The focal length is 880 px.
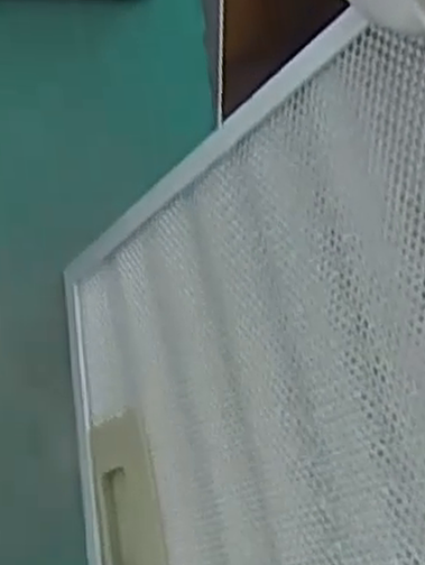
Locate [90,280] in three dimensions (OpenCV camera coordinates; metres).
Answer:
(-0.062, -0.001, 0.439)

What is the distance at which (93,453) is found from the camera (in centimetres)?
42.2

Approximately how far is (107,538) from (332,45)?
0.25m

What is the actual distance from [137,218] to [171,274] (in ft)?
0.12

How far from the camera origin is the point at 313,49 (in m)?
0.30

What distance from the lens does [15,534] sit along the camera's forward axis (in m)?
0.44

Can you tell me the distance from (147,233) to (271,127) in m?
0.09

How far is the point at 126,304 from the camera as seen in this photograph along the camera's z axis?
0.41 meters

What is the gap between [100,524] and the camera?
0.42m

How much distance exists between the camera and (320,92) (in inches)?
11.72

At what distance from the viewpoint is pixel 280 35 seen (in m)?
1.14

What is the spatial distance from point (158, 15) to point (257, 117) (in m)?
0.22

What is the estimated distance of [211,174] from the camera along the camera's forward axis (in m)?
0.35

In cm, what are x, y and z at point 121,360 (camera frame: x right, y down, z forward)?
(-4.2, 3.6, 40.7)

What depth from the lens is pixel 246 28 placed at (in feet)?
3.73

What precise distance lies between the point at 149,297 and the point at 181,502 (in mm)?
89

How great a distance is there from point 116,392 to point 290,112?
167 mm

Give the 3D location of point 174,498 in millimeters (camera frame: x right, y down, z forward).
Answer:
(-17, 92, 377)
